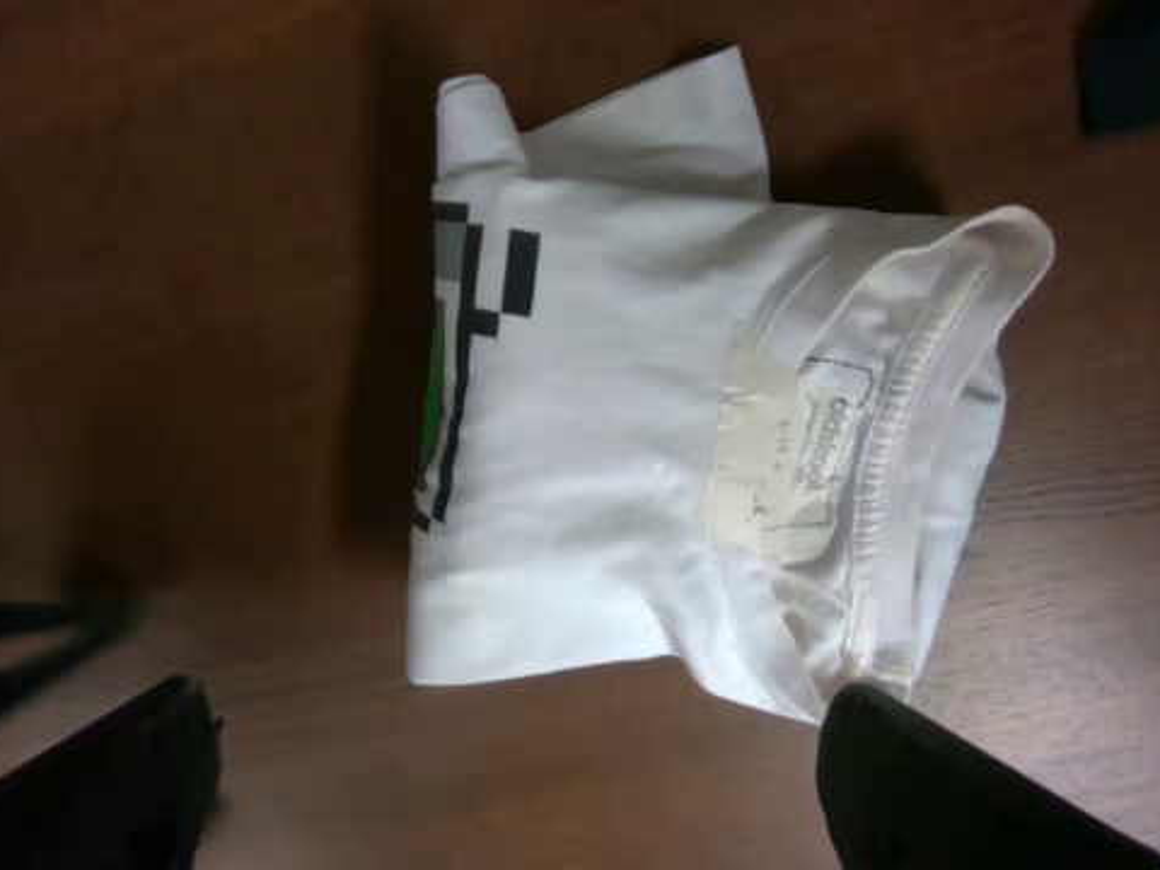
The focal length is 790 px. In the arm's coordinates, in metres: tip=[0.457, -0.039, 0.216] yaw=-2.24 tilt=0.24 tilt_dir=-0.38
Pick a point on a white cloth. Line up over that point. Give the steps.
White cloth: pixel (709, 460)
Where the gripper would land: (557, 433)
Error right in the image ≈ 0.052 m
Error up in the image ≈ -0.010 m
Image right, in the arm's axes = (cos(yaw), sin(yaw)) = (cos(-2.24), sin(-2.24)) = (-0.620, -0.784)
Image up, in the arm's axes = (-sin(yaw), cos(yaw)) = (0.784, -0.620)
Move = error right · image right + error up · image up = 0.052 · (-0.620, -0.784) + (-0.010) · (0.784, -0.620) = (-0.040, -0.035) m
Target = tip + move = (0.457, -0.039) + (-0.040, -0.035) = (0.417, -0.074) m
Length of the move = √((-0.040)² + (-0.035)²) = 0.053 m
Lined up to begin with (within 0.02 m)? 0.053 ≥ 0.02, so no
